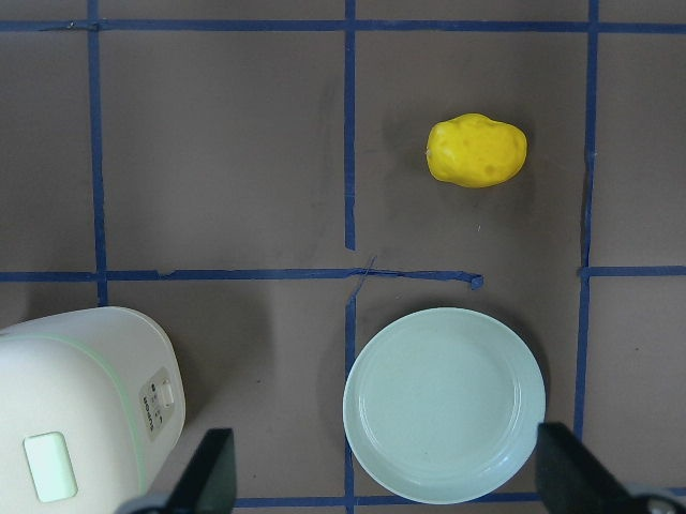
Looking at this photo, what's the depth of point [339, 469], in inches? Its depth is about 20.4in.
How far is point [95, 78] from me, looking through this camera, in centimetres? Roughly 47.3cm from the viewpoint.
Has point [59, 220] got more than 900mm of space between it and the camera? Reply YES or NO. NO
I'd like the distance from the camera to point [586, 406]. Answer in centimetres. It's about 51.8cm away.
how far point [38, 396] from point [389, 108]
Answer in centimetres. Straight line: 37.4cm.
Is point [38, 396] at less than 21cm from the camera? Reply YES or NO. NO
